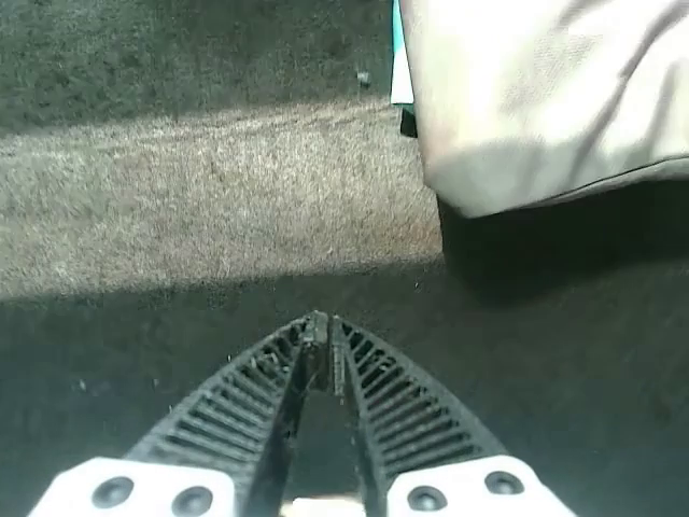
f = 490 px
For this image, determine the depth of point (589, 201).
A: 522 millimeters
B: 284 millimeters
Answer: B
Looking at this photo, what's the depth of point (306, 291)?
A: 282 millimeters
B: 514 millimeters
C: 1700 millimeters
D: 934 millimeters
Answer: A
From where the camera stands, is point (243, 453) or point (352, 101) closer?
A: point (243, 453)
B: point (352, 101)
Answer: A
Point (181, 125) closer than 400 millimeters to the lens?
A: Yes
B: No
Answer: A
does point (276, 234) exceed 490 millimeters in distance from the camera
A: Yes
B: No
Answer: B
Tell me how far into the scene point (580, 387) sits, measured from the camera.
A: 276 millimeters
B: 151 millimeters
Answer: A
